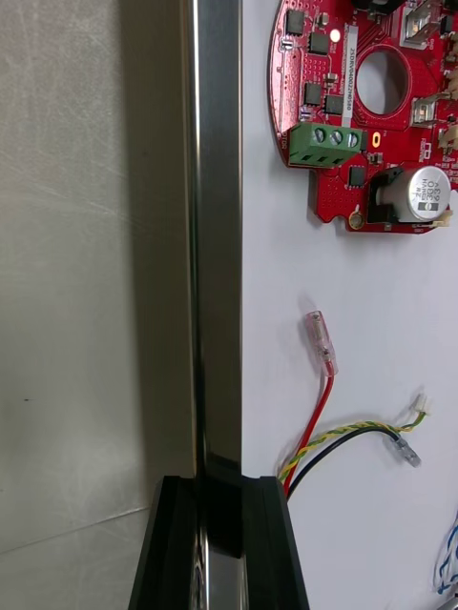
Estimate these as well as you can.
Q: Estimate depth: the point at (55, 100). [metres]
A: 0.089 m
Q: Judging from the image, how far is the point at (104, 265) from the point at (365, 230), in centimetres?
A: 9.1 cm
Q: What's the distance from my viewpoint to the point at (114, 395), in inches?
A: 4.4 in
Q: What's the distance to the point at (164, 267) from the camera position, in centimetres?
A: 11.0 cm
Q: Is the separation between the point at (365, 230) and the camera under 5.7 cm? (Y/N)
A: N
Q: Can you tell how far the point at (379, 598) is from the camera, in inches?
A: 7.8 in
